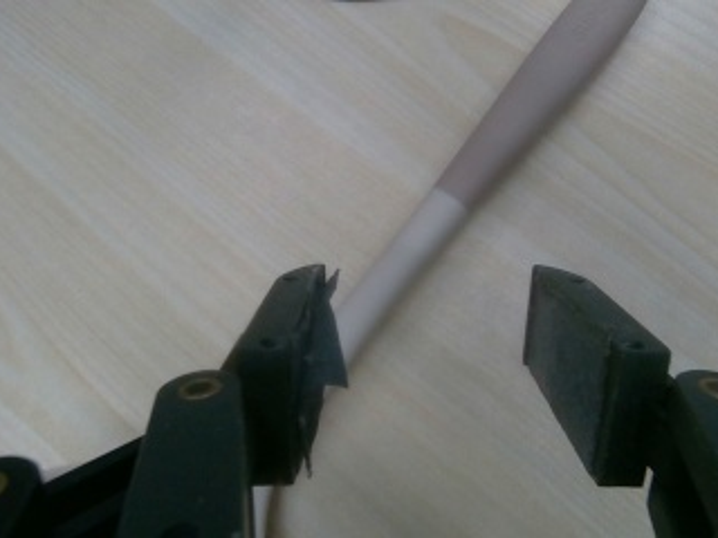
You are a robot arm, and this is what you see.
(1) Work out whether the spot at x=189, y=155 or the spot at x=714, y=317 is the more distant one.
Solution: The spot at x=189, y=155
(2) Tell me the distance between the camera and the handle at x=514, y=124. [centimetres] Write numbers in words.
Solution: Seventeen centimetres
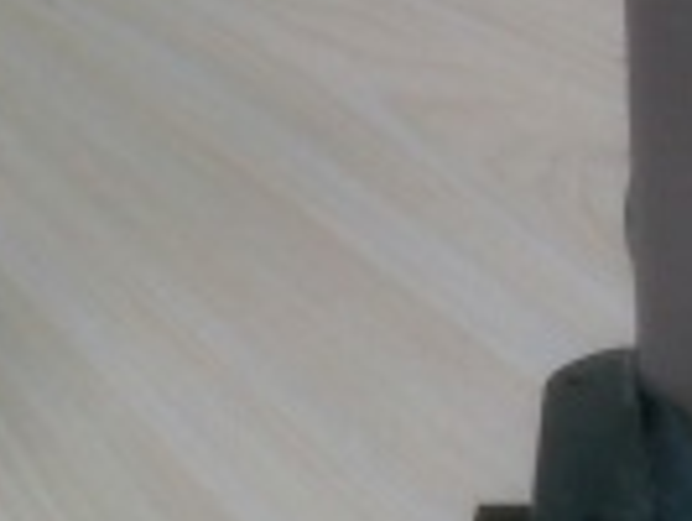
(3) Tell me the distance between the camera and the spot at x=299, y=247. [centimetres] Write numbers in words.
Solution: Thirty-six centimetres
